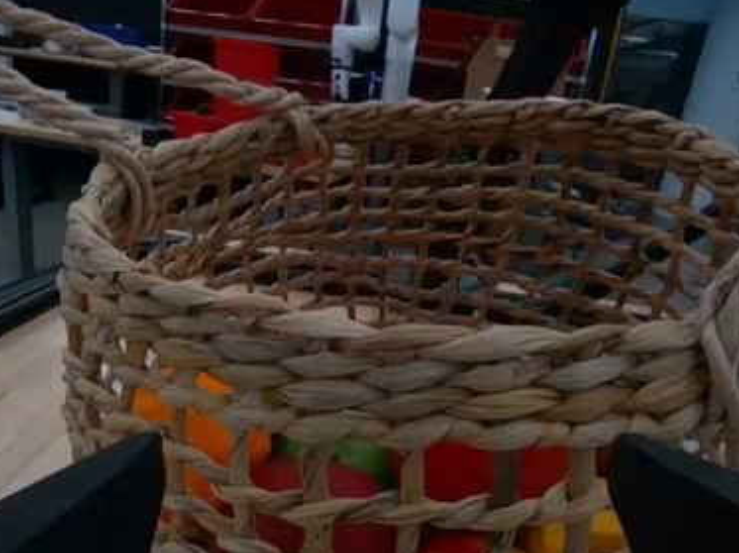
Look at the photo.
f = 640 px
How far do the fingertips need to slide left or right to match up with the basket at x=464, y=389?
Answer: Right: 1.9 centimetres.
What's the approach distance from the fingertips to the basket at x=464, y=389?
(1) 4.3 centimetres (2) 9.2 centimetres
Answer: 1
